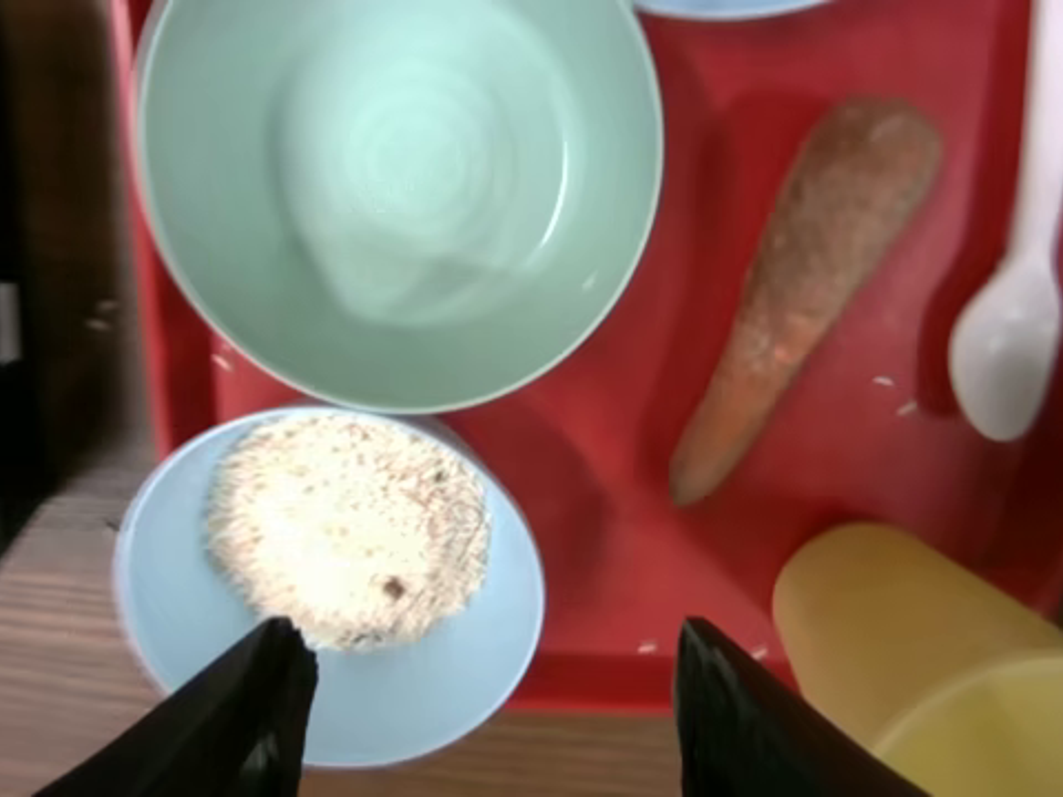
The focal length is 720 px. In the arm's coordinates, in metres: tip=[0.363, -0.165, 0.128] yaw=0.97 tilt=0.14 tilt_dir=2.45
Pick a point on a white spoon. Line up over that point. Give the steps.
White spoon: pixel (1006, 335)
Going straight down, the gripper lands at: (484, 370)
Offset right in the picture ≈ 0.157 m
Offset up in the picture ≈ 0.014 m
Picture right, in the arm's axes = (cos(yaw), sin(yaw)) = (cos(0.97), sin(0.97)) = (0.565, 0.825)
Picture up, in the arm's axes = (-sin(yaw), cos(yaw)) = (-0.825, 0.565)
Move = offset right × picture right + offset up × picture up = 0.157 × (0.565, 0.825) + 0.014 × (-0.825, 0.565) = (0.077, 0.137) m
New position = tip + move = (0.363, -0.165) + (0.077, 0.137) = (0.440, -0.028) m
Distance to move = √(0.077² + 0.137²) = 0.157 m
Already lined up (within 0.02 m)? 0.157 ≥ 0.02, so no
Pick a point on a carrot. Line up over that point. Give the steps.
Carrot: pixel (853, 191)
Going straight down, the gripper lands at: (484, 370)
Offset right in the picture ≈ 0.091 m
Offset up in the picture ≈ 0.056 m
Picture right, in the arm's axes = (cos(yaw), sin(yaw)) = (cos(0.97), sin(0.97)) = (0.565, 0.825)
Picture up, in the arm's axes = (-sin(yaw), cos(yaw)) = (-0.825, 0.565)
Move = offset right × picture right + offset up × picture up = 0.091 × (0.565, 0.825) + 0.056 × (-0.825, 0.565) = (0.005, 0.107) m
New position = tip + move = (0.363, -0.165) + (0.005, 0.107) = (0.368, -0.058) m
Distance to move = √(0.005² + 0.107²) = 0.107 m
Already lined up (within 0.02 m)? 0.107 ≥ 0.02, so no
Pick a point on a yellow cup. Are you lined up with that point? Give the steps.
Yellow cup: pixel (1002, 716)
Going straight down, the gripper lands at: (484, 370)
Offset right in the picture ≈ 0.132 m
Offset up in the picture ≈ -0.070 m
Picture right, in the arm's axes = (cos(yaw), sin(yaw)) = (cos(0.97), sin(0.97)) = (0.565, 0.825)
Picture up, in the arm's axes = (-sin(yaw), cos(yaw)) = (-0.825, 0.565)
Move = offset right × picture right + offset up × picture up = 0.132 × (0.565, 0.825) + (-0.070) × (-0.825, 0.565) = (0.132, 0.069) m
New position = tip + move = (0.363, -0.165) + (0.132, 0.069) = (0.495, -0.096) m
Distance to move = √(0.132² + 0.069²) = 0.149 m
Lined up (within 0.02 m)? 0.149 ≥ 0.02, so no
